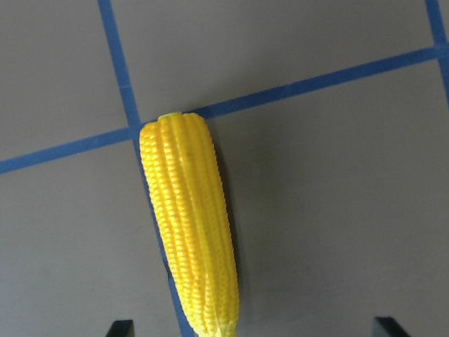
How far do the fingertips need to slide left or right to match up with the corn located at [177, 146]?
It comes to 41 mm to the left.

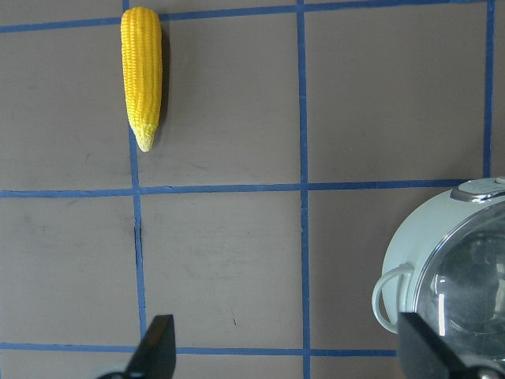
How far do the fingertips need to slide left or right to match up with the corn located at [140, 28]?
It comes to 157 mm to the left.

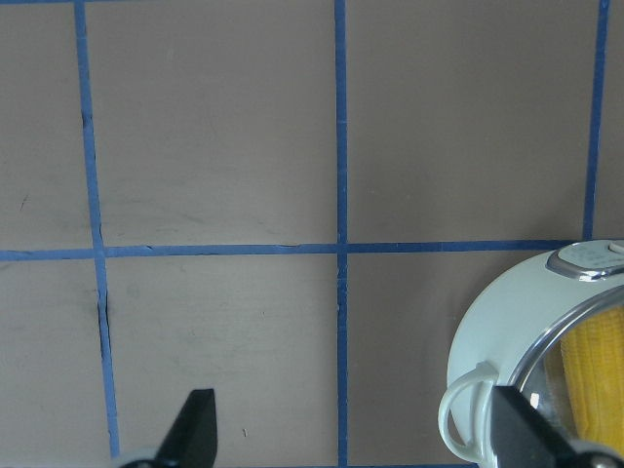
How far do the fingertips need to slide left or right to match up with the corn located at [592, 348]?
It comes to 209 mm to the right.

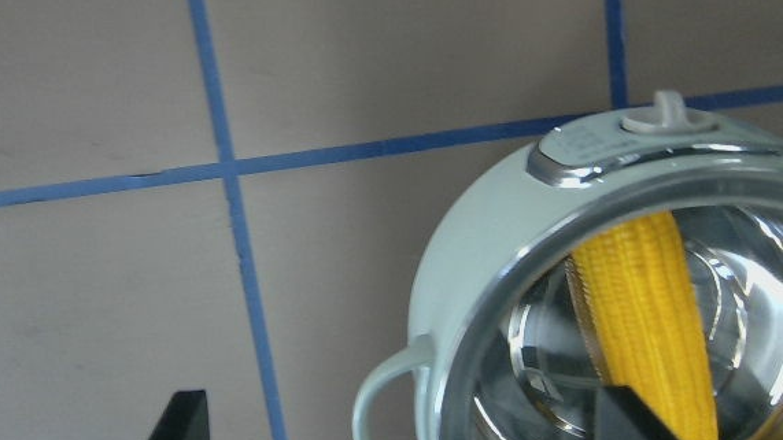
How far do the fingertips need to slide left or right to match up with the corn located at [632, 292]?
It comes to 123 mm to the right.

